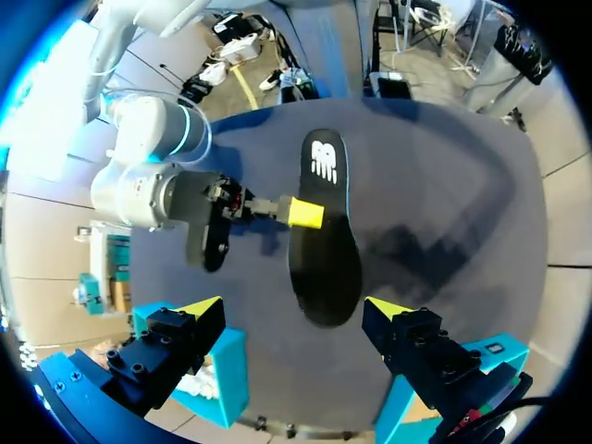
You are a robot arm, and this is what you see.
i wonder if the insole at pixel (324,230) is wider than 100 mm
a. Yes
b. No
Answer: b.
